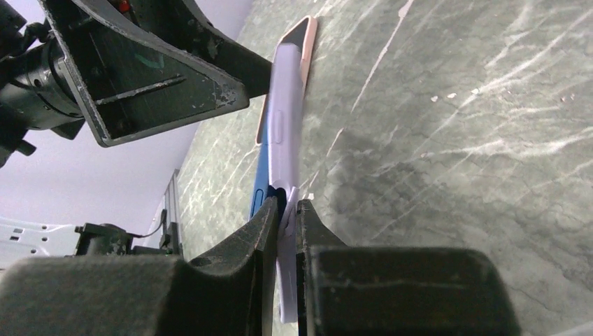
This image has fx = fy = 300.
Compared with the spot at pixel (574, 147), the spot at pixel (323, 25) is farther from the lens by 8 in.
The distance from the camera to the spot at pixel (297, 90) is 7 in.
The spot at pixel (128, 89) appears at a camera distance of 7 in.
The depth of the spot at pixel (308, 57) is 13 in.
In the depth comparison of the spot at pixel (454, 62) and the spot at pixel (17, 243), the closer one is the spot at pixel (454, 62).
Straight-line distance, the spot at pixel (574, 147) to the spot at pixel (17, 243): 22 in.
The spot at pixel (297, 90) and the spot at pixel (128, 89) are 4 in apart.
